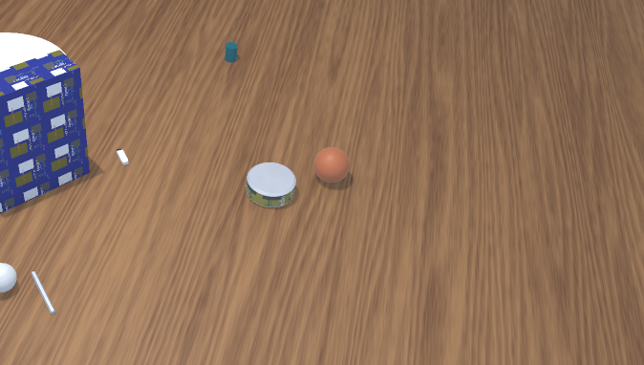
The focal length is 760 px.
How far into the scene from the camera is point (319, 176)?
134.9 centimetres

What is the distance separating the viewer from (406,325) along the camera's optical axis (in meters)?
1.17

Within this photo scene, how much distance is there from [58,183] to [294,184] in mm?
393

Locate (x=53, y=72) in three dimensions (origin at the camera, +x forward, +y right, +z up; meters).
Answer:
(1.140, -0.402, 0.165)

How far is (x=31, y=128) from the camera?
1157 mm

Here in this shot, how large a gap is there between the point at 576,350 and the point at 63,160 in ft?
2.85

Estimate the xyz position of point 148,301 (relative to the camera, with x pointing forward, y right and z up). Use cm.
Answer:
(113.1, -25.7, -17.7)

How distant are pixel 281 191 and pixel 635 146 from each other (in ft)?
2.58

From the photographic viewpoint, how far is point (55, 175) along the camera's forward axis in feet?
4.11

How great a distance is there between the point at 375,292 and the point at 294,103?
19.10 inches

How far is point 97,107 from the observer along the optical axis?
1.44 metres

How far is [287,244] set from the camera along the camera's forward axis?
1.25 meters

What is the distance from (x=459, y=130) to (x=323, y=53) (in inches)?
13.95

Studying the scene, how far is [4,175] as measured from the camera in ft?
3.85

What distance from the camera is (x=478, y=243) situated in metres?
1.31

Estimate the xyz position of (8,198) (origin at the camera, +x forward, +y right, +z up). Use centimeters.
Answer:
(120.6, -49.7, -2.5)

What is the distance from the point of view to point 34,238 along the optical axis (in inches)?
46.74
